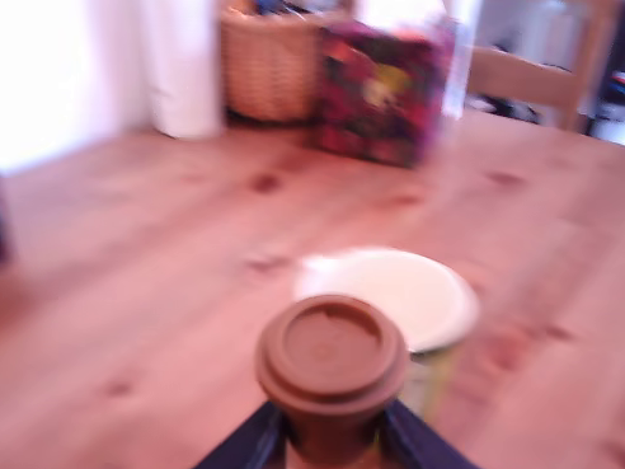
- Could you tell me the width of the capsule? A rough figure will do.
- I'd put it at 3 cm.
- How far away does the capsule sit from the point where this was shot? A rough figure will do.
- Approximately 11 cm.
